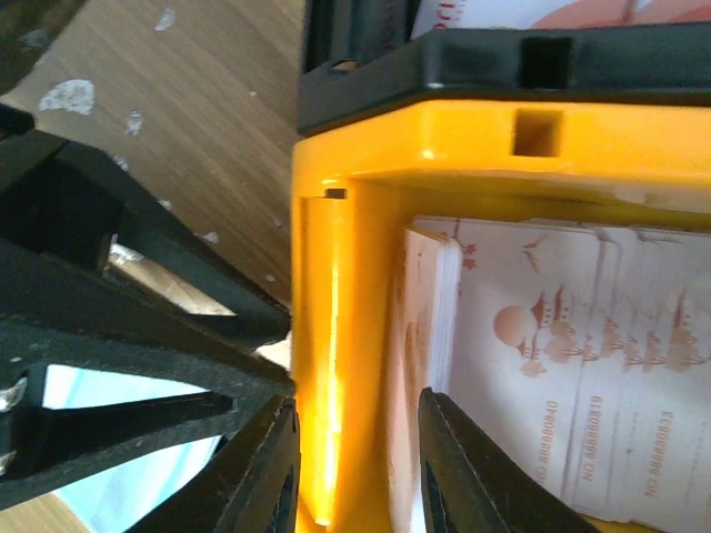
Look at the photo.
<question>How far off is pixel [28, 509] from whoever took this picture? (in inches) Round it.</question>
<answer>8 in</answer>
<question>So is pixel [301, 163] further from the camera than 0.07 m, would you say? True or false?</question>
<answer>True</answer>
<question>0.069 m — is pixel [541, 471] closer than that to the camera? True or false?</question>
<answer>False</answer>
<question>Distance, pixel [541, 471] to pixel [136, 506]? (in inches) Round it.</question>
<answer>6 in</answer>
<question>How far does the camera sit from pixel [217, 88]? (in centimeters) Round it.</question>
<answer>16 cm</answer>
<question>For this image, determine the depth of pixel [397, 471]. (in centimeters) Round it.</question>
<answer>12 cm</answer>
